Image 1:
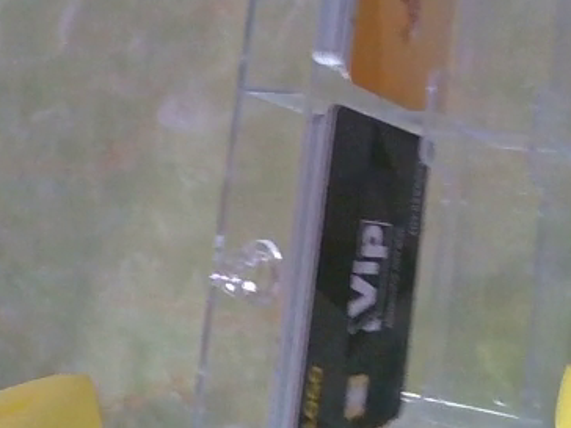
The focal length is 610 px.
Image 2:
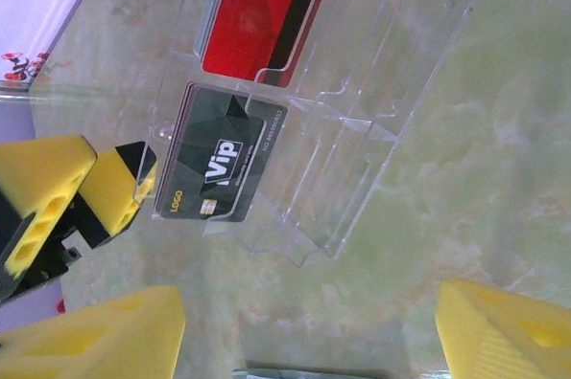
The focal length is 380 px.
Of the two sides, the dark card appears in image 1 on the right.
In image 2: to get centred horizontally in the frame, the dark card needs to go right.
